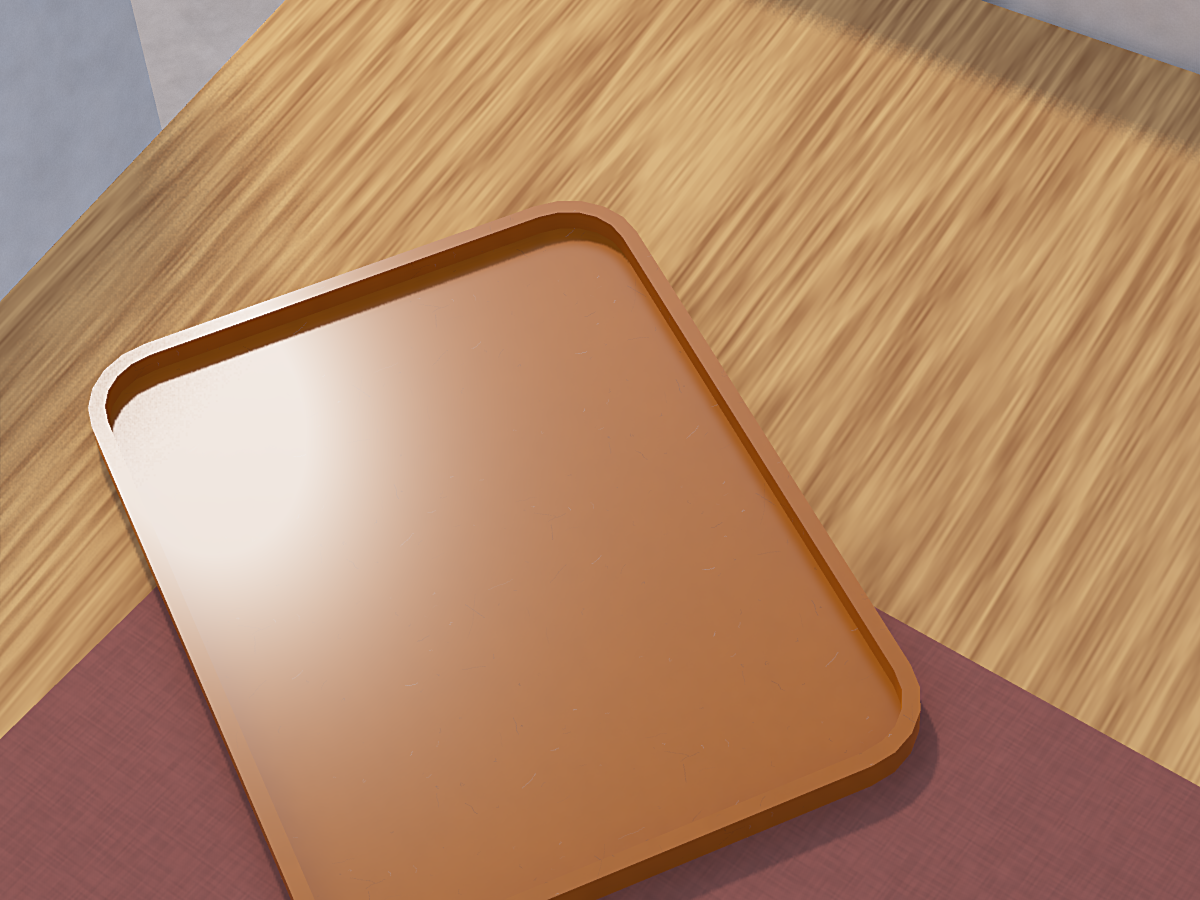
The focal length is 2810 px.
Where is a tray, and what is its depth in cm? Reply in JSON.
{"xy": [496, 573], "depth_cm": 93.9}
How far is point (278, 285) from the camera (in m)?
1.033
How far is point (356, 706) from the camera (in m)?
0.908
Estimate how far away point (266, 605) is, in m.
0.936
